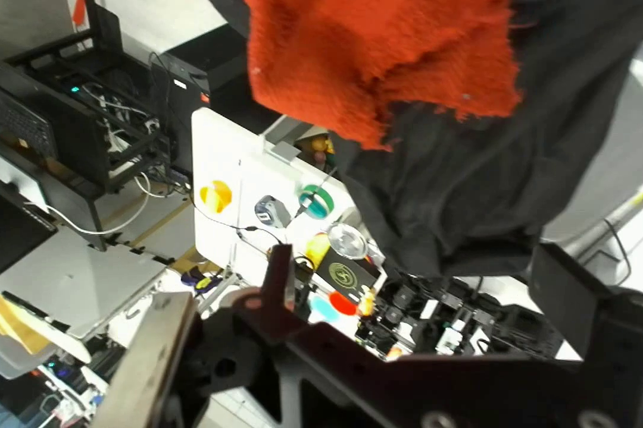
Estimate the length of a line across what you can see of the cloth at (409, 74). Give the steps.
Real size ~ 15.4 cm
Edges: (249, 74), (516, 74)
Size in pixels = 516 - 249 = 267 px
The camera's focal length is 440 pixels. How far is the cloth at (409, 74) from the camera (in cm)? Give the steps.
Distance = focal length * real size / size in pixels = 440 * 15.4 / 267 = 25.4 cm
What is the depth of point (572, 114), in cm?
29.4
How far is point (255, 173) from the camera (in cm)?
102.1
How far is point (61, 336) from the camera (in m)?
1.652
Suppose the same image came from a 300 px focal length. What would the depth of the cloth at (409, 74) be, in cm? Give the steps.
Distance = focal length * real size / size in pixels = 300 * 15.4 / 267 = 17.3 cm
